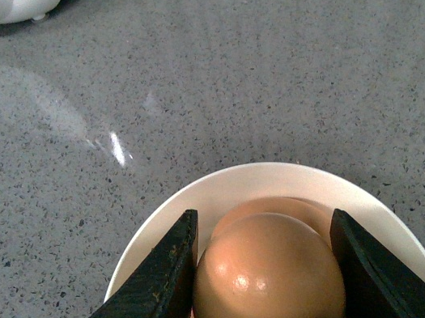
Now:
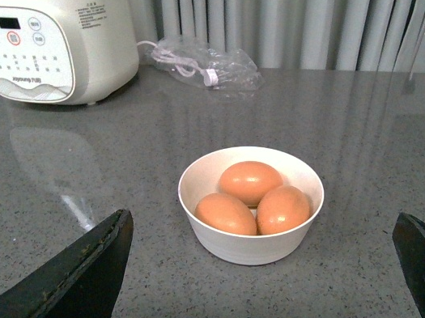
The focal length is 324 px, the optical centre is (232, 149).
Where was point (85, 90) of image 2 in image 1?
[11, 0]
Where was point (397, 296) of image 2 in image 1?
out of view
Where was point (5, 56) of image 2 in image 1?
out of view
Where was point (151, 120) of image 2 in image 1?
[123, 48]
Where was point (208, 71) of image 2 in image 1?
out of view
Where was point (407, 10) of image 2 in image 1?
out of view
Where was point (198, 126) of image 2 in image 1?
[197, 57]
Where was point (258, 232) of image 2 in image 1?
out of view
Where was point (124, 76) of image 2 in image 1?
out of view
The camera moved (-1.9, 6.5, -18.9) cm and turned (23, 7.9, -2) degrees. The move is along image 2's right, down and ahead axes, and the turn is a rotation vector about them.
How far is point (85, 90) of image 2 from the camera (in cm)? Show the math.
In image 1: (11, 0)
Lens distortion: small
With the camera's turn undone = (11, 0) rotated by (-23, -7.9, 2) degrees = (-30, 124)
Parallax in x = -30 - 85 = -115 px
Pixels from centre = -30 - 232 = -262 px
Depth = (focal length × move right - pixels from centre × move ahead) / parallax = (324 × (-1.9) - (-262) × (-18.9)) / (-115) = (-615.6 - 4951.8) / (-115) = -5567.4 / (-115) = 48.4 cm
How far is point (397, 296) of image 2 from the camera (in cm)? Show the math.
In image 1: out of view, so can't triangulate
Depth by eye ≈ 22.7 cm
